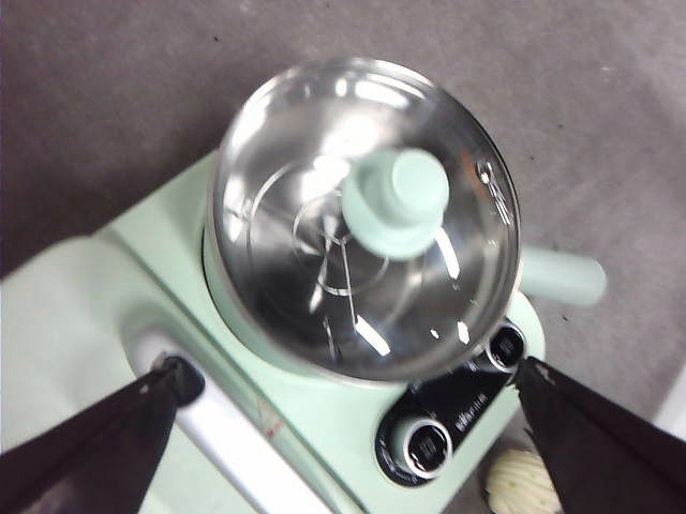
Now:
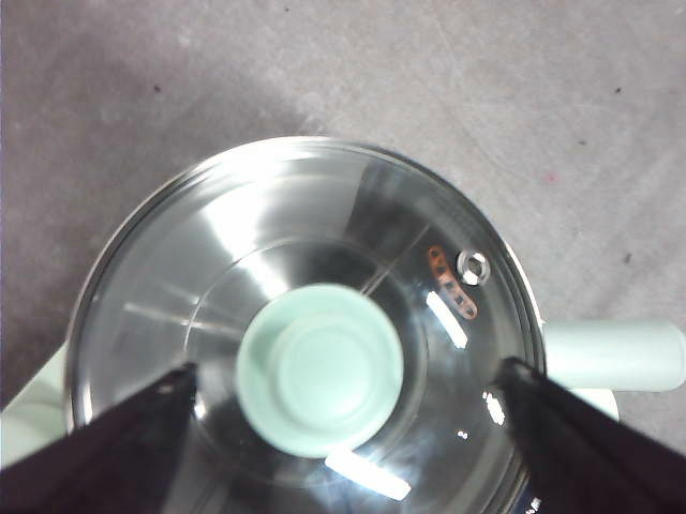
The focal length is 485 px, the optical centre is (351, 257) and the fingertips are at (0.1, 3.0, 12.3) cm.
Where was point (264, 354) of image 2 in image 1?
[366, 178]
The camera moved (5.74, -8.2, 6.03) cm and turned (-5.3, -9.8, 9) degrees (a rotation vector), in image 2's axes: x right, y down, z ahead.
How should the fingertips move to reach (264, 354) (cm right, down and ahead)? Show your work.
Match in image 1: (366, 178)
Lens distortion: small
With the camera's turn undone = (366, 178) rotated by (5.3, 9.8, -9) degrees = (434, 121)
Parallax in y = 121 - 354 = -233 px
Pixels from centre = 121 - 257 = -136 px
Depth = (focal length * move down - pixels from centre * move ahead) / parallax = (485 * (-8.2) - (-136) * 6.03) / (-233) = (-3977 - (-820.08)) / (-233) = -3156.92 / (-233) = 13.5 cm
Right of the camera = (x - centre x) * depth / focal length = (264 - 351) * 13.5 / 485 = -2.4 cm
Down from the camera = (y - centre y) * depth / focal length = (354 - 257) * 13.5 / 485 = 2.7 cm
From the fingertips = (right, down, depth) - fingertips = (-2.4, 2.7, 13.5) - (0.1, 3.0, 12.3) = (-2.5, -0.3, 1.2) cm
Would closing now pinch that exact spot? maybe
